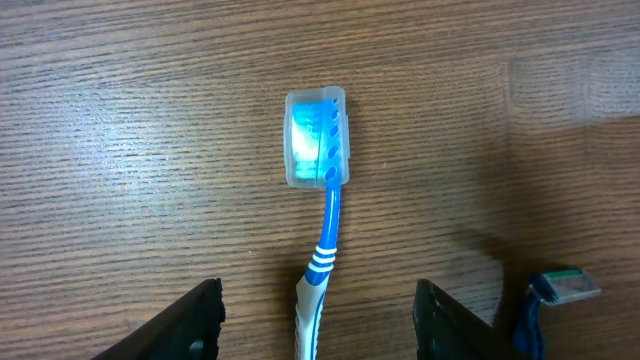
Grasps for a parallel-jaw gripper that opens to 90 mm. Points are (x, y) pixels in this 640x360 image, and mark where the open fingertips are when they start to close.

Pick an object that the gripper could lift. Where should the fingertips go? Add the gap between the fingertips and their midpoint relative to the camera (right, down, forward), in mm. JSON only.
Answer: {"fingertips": [[542, 314], [551, 240]], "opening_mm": 33, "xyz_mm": [98, 42, 139]}

